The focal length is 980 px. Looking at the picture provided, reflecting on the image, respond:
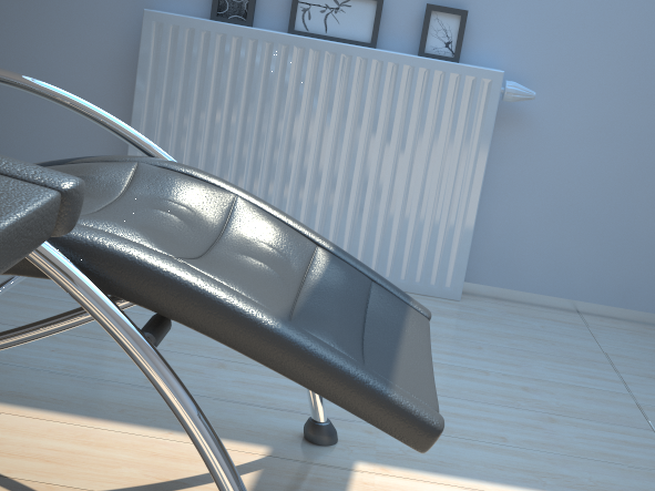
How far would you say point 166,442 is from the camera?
199 centimetres

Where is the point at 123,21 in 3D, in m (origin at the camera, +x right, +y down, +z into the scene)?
(-0.69, -0.76, 3.39)

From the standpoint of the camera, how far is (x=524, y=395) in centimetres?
257

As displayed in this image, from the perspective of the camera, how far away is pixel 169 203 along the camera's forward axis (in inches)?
67.7

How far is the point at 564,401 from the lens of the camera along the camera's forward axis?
256 centimetres

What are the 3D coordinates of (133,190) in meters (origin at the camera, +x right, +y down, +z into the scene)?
(-0.34, -0.10, 1.76)

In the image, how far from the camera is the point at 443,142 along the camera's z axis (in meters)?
3.27

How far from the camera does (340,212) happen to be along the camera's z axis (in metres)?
3.35

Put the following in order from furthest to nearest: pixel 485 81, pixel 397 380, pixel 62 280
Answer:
pixel 485 81, pixel 397 380, pixel 62 280

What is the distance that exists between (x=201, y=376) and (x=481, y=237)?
1.43 meters

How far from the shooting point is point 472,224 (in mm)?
3326

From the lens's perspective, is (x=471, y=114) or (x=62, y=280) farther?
(x=471, y=114)

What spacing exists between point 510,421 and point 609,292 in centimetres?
127

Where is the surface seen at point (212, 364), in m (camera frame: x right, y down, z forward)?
(-0.28, 0.29, 2.45)

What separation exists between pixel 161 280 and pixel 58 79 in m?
2.34

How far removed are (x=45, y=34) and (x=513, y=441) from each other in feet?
7.07

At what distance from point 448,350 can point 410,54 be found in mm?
1017

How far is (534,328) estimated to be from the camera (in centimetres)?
320

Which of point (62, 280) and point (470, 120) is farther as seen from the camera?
point (470, 120)

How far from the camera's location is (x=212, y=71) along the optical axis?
3.28m

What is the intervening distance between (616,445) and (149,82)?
191cm

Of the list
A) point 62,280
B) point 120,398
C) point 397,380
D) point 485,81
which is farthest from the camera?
point 485,81

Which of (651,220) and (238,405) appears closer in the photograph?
(238,405)
